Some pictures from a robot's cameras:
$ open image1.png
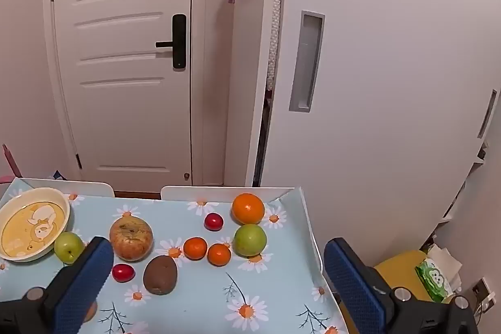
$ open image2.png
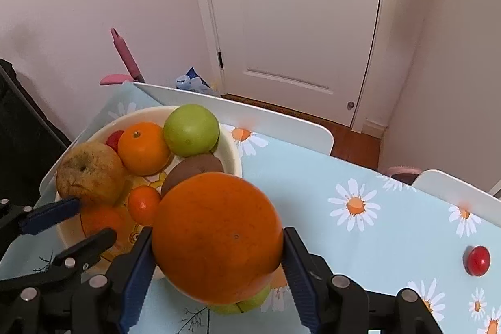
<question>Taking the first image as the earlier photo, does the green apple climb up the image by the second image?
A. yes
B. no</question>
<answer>A.</answer>
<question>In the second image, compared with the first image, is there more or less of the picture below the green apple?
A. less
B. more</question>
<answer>B.</answer>
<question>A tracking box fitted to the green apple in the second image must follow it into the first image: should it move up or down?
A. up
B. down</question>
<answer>B.</answer>
